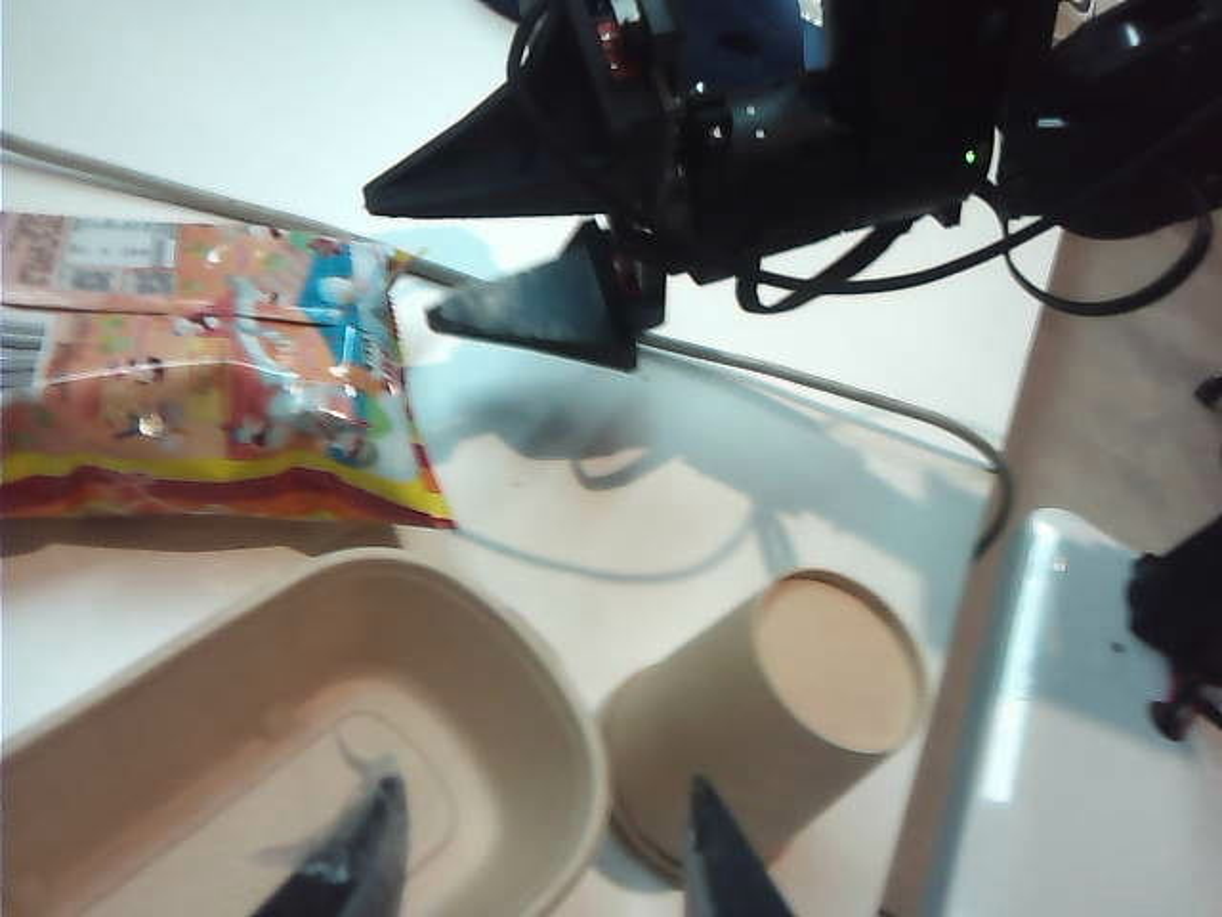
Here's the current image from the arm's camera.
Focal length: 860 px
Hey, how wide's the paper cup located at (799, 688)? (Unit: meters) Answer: 0.058
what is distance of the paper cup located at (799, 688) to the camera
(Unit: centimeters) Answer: 22.5
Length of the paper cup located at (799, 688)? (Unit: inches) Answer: 4.4
